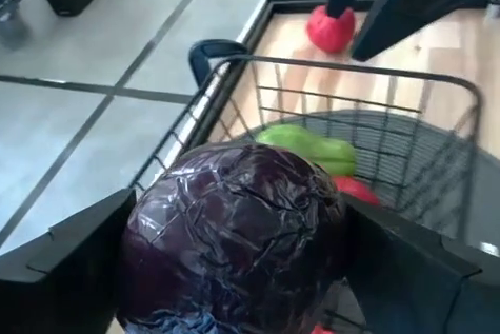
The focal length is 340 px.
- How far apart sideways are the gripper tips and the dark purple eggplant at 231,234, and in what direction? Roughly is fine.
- 5 millimetres to the left
